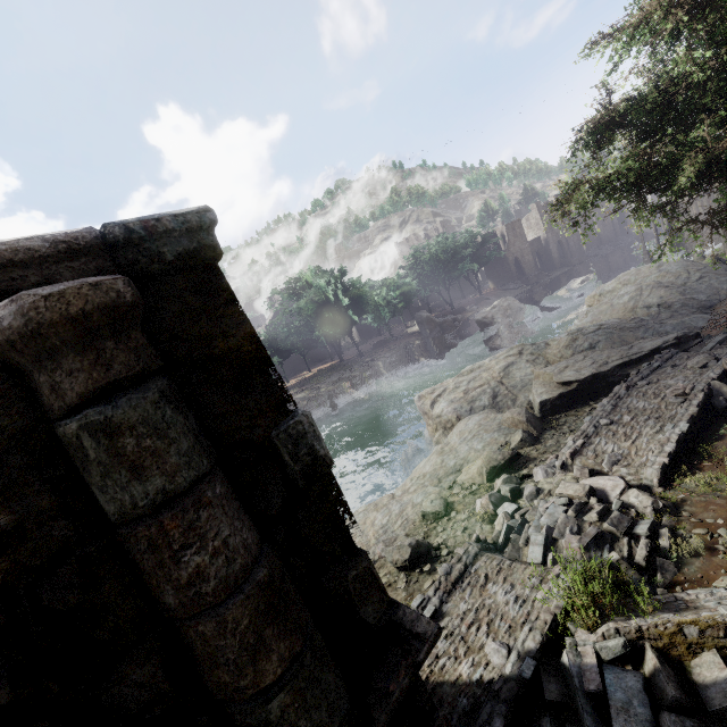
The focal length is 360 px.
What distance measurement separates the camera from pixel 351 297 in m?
44.4

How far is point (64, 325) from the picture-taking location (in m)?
1.70

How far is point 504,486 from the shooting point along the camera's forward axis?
8.69m

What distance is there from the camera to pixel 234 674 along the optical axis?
205cm

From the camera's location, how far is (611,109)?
12.1 m

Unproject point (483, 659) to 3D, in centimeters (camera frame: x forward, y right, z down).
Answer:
(488, 161, 397)

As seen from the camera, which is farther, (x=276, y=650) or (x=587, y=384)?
(x=587, y=384)

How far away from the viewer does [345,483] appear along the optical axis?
62.0 ft

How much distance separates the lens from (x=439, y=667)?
199 inches

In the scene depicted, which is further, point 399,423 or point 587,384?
point 399,423

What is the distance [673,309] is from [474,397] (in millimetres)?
10165

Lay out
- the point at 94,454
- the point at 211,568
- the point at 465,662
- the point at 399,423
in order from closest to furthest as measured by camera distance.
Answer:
the point at 94,454 → the point at 211,568 → the point at 465,662 → the point at 399,423

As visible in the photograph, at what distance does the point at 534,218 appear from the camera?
6756 cm

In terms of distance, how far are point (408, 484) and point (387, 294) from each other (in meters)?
40.8

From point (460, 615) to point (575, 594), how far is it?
1.71m

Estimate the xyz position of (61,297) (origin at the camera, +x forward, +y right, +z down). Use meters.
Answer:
(1.70, -1.41, -0.31)

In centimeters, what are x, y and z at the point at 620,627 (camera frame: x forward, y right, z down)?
(427, 302, 310)

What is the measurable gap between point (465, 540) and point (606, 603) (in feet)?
10.8

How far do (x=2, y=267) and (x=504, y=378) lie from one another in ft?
54.9

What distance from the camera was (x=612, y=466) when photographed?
780cm

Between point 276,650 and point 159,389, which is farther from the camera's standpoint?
point 276,650

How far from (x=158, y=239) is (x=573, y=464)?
916cm

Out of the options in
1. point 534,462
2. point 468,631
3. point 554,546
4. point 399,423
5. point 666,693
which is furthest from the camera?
point 399,423
